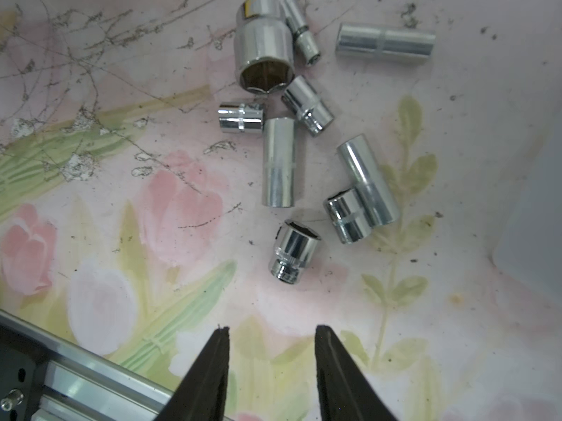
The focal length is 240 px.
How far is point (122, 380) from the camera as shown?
17.6 centimetres

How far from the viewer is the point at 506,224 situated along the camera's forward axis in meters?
0.140

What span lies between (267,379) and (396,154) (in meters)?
0.161

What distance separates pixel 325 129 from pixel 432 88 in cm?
6.1

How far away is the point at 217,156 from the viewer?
0.151 meters

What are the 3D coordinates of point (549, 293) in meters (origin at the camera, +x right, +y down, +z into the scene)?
(0.152, 0.044, 0.142)

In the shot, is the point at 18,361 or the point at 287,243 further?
the point at 18,361

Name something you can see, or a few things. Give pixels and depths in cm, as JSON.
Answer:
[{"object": "bench", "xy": [100, 218], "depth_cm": 16.3}]

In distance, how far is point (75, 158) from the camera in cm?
15.9

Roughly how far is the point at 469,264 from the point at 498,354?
0.055 meters

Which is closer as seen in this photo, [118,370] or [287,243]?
[287,243]

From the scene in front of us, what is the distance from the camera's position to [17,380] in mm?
173

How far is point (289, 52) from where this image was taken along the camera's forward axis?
0.118 m

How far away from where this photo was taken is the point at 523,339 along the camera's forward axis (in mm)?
147

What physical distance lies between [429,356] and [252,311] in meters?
0.114

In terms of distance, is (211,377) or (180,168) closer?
(211,377)

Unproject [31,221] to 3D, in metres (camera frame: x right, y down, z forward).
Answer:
(-0.189, 0.008, 0.168)

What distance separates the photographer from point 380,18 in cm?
13.5
